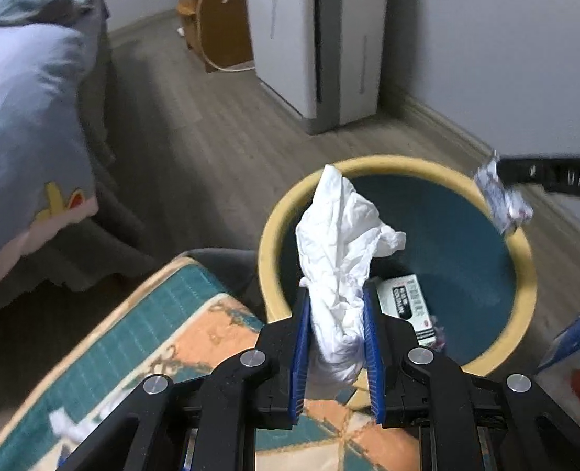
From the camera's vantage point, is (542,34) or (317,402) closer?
(317,402)

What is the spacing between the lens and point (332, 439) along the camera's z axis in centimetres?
20.8

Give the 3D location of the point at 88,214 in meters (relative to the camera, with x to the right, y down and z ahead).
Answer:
(-0.238, -0.020, 0.325)

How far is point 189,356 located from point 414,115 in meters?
0.815

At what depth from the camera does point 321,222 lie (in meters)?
0.136

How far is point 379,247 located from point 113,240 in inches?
18.19

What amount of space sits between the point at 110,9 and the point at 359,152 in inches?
102.92

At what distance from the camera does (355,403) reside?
20.6 centimetres

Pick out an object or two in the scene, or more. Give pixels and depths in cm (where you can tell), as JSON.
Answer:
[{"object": "white scrap", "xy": [69, 426]}, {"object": "round bin", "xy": [281, 217], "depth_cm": 30.9}, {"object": "black-and-white box", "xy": [404, 298], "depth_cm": 43.9}, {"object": "crumpled white tissue", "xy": [338, 233], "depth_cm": 13.2}, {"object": "wrapper", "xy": [504, 204], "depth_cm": 18.4}, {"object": "patterned mat", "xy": [140, 322], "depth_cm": 28.4}]

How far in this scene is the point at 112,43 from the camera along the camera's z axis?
6.355ft

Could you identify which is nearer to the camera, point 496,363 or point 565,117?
point 496,363

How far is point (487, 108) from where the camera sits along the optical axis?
583 mm

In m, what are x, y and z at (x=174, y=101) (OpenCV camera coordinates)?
(-0.440, -0.480, 1.061)

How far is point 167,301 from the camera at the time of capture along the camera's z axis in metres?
0.295

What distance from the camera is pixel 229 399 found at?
0.212 feet

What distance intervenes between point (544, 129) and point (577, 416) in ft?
1.846

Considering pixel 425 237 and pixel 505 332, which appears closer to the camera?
pixel 505 332

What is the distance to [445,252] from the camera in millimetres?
389
